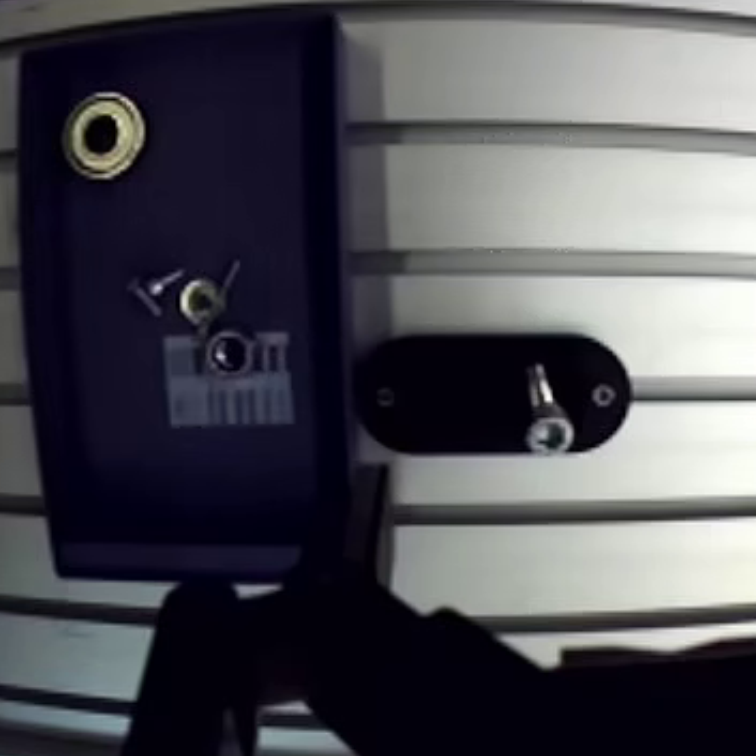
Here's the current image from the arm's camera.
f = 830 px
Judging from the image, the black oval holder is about 0.106 m long.
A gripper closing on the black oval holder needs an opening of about 0.046 m.
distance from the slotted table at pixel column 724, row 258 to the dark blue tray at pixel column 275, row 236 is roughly 0.178 m
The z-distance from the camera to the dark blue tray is 0.303 m.
